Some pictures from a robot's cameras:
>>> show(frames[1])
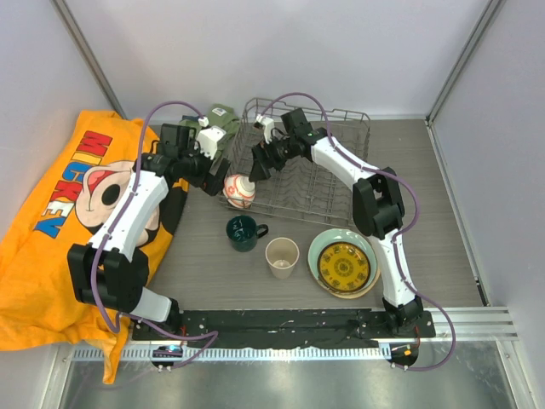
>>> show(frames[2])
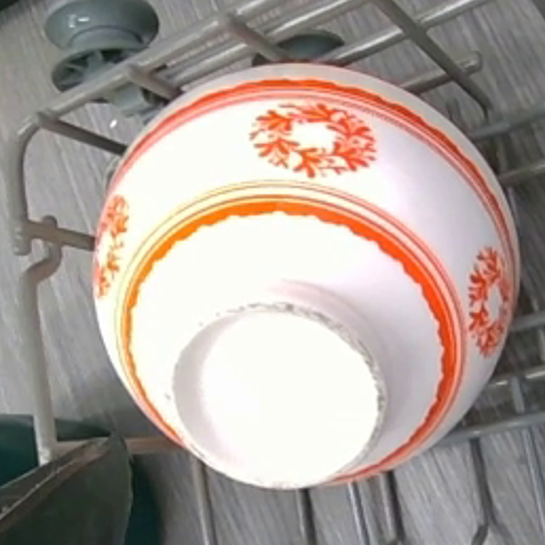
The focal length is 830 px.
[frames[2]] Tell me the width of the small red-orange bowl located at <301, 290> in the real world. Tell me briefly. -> roughly 10.3 cm
